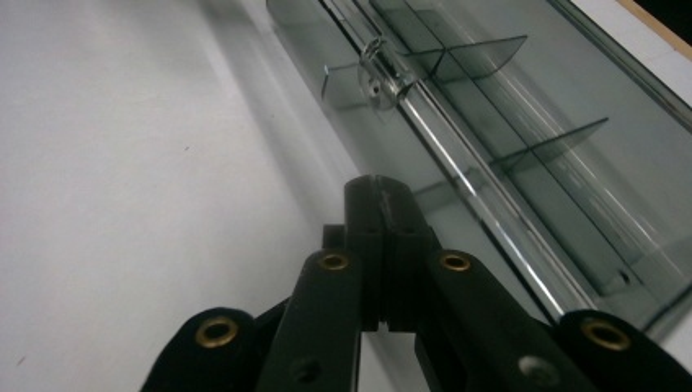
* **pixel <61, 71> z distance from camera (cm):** 14
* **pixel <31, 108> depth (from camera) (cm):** 13
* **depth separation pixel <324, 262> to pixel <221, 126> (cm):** 7
